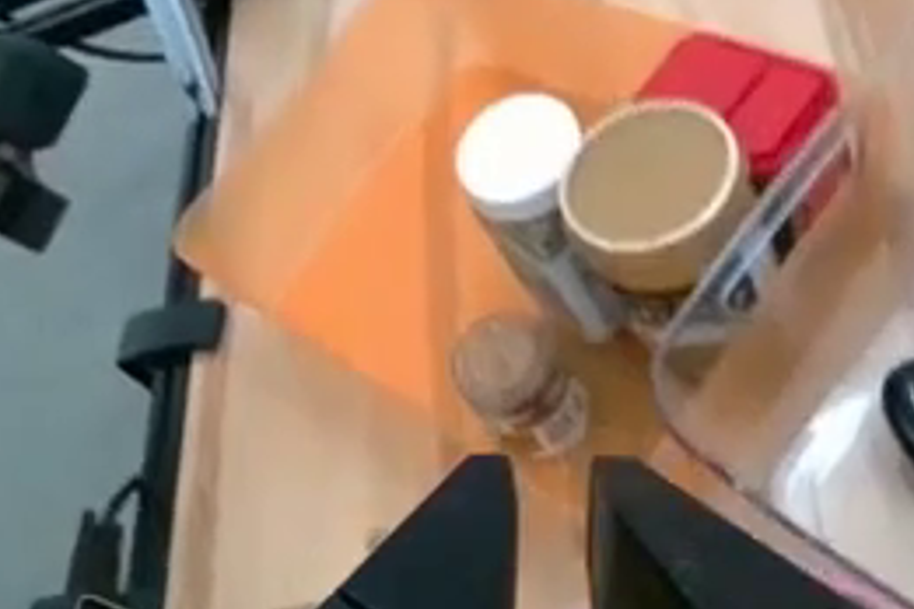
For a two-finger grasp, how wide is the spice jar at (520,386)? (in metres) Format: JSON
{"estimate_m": 0.034}
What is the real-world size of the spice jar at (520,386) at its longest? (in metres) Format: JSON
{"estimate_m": 0.059}
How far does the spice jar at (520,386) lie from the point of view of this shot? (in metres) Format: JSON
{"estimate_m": 0.409}
